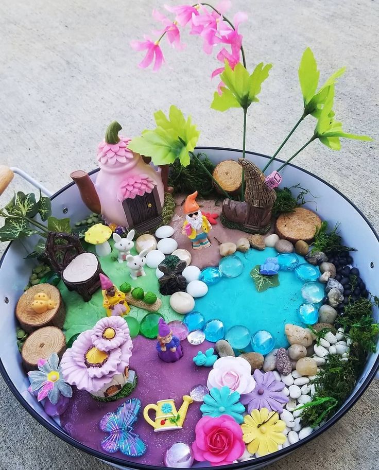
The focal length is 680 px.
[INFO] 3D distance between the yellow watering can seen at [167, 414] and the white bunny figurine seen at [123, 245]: 19.5 cm
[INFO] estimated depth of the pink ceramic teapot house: 76.7 cm
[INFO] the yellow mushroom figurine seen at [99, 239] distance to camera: 77.3 cm
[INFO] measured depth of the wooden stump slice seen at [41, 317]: 72.9 cm
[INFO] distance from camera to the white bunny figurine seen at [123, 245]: 75.9 cm
